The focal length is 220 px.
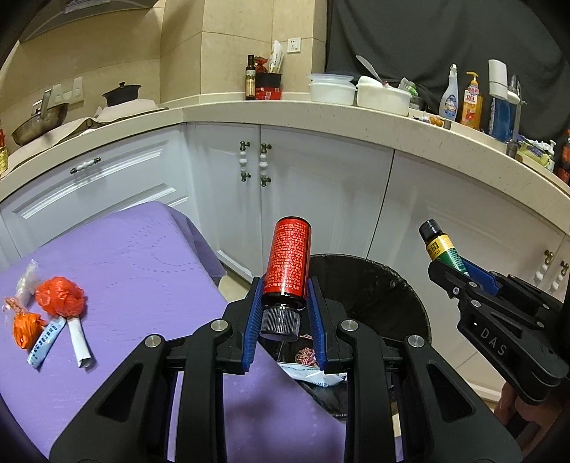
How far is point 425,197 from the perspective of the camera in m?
0.36

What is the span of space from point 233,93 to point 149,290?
3.241 ft

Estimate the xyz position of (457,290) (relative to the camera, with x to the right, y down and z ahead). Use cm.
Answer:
(11.6, 4.1, 11.2)

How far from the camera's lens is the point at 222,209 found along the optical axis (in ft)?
2.65

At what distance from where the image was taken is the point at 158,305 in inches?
7.54

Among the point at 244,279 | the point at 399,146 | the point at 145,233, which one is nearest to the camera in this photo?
the point at 145,233

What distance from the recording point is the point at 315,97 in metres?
0.72

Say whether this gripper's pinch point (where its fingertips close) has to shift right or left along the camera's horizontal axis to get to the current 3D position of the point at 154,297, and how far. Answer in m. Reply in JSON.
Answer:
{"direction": "left", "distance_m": 0.143}

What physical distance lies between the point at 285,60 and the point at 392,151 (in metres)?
0.95

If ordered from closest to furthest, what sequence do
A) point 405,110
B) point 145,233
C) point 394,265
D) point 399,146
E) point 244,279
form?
point 145,233
point 399,146
point 394,265
point 405,110
point 244,279

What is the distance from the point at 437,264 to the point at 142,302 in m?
0.28

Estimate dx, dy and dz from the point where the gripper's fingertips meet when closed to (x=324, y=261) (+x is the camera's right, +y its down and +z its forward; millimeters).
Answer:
(66, 21, 249)

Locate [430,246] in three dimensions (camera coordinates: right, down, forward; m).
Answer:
(0.121, 0.014, 0.156)

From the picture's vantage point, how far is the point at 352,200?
46.5cm

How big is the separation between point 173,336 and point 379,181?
425mm

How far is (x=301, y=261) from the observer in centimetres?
11.9

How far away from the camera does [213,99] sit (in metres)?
0.82

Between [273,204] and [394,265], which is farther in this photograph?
[273,204]

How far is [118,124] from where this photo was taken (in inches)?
19.61

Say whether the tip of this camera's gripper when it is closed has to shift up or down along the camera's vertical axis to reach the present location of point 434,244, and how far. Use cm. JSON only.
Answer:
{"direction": "up", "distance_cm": 2.3}

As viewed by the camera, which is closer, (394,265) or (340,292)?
(340,292)

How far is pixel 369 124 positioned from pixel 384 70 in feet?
2.23

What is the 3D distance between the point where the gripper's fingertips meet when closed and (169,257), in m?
0.20

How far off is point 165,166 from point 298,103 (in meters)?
0.59

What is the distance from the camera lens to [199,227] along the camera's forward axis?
3.285 feet

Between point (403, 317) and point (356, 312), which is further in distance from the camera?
point (356, 312)

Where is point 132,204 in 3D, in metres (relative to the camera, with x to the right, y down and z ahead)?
(-0.576, -0.095, 0.673)
